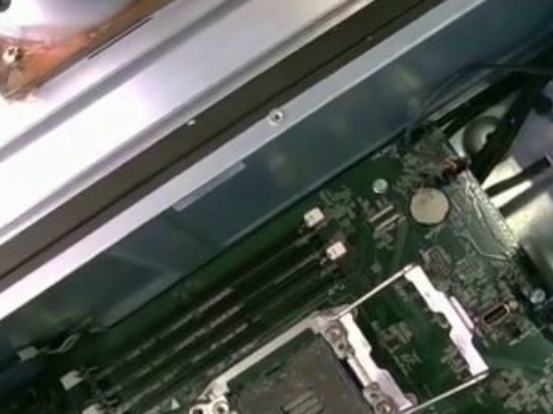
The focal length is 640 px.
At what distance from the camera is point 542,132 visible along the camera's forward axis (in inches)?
13.89

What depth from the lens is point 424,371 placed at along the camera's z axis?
0.317 meters

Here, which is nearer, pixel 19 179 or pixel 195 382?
pixel 195 382

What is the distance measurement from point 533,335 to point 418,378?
64 millimetres

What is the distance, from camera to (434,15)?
0.635 ft

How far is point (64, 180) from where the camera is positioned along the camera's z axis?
0.373 metres

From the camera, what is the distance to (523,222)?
34.1 cm

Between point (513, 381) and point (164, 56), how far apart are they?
0.265 m

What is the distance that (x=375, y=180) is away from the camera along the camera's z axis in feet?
1.109

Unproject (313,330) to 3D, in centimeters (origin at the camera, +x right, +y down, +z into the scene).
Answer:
(1.9, 6.4, 32.4)

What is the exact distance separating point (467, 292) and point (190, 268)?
145 mm

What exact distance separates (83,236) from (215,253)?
14.7 cm

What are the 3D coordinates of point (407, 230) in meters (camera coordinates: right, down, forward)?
(0.069, 0.012, 0.332)

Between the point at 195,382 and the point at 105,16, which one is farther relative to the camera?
the point at 105,16

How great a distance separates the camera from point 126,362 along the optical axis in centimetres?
32.9

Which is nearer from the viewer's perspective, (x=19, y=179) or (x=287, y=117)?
(x=287, y=117)

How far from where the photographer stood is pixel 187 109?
0.375 metres

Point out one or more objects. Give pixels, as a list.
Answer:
- cpu cover [453, 319]
